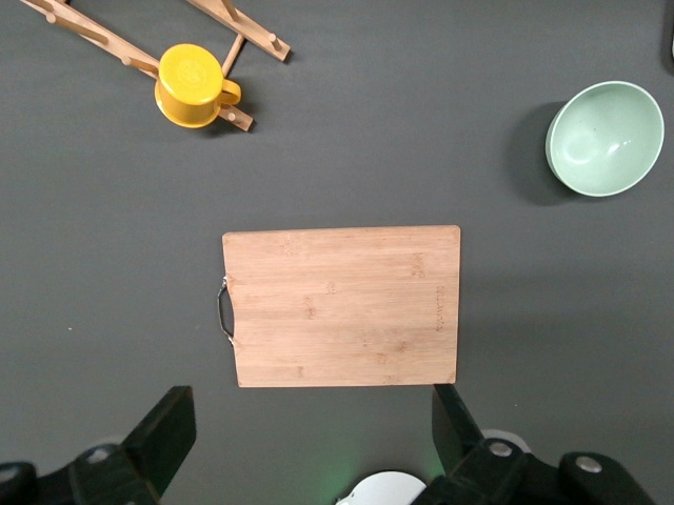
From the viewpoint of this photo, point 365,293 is 58.4 cm away.
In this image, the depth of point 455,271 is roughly 57.1 cm.
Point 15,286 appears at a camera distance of 60.9 cm.
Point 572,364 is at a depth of 61.3 cm.
